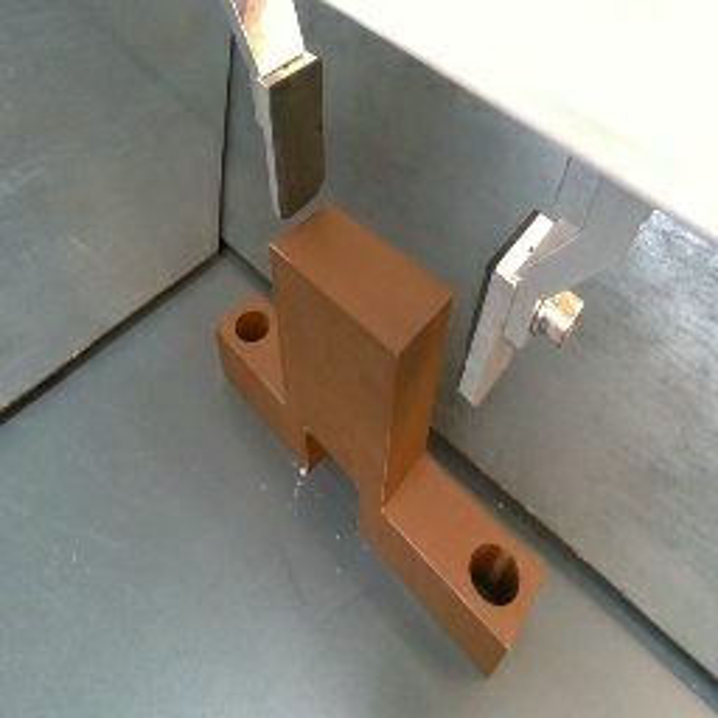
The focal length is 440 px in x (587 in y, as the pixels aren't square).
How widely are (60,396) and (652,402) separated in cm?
30.1

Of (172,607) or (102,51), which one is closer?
(172,607)

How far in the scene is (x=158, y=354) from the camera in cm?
26.6

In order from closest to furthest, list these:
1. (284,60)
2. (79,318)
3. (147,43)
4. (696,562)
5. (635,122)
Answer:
1. (635,122)
2. (284,60)
3. (696,562)
4. (79,318)
5. (147,43)

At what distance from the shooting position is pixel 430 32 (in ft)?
0.25

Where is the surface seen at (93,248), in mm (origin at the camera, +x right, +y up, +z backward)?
(-155, 52, -263)

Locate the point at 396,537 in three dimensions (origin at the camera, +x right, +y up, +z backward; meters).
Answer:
(0.019, -0.054, -0.180)

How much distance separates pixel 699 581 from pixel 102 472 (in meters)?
0.27

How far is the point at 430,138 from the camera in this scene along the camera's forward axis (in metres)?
0.24

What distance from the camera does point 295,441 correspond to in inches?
8.65

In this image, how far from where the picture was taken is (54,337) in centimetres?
24.9

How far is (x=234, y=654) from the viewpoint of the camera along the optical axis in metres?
0.18

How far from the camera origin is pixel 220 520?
0.21m

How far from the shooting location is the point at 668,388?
0.18m

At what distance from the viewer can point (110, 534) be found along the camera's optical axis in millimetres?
207

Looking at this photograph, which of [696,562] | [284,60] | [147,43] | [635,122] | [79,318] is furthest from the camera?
[147,43]

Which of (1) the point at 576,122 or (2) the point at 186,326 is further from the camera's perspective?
(2) the point at 186,326

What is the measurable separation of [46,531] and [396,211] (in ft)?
0.70

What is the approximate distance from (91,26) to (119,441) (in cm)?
19.2

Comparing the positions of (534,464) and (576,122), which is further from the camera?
(534,464)

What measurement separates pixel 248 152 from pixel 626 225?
10.59 inches

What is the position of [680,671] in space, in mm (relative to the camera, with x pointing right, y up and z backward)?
(135, -95, -179)

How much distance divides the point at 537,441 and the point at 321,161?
0.447 feet
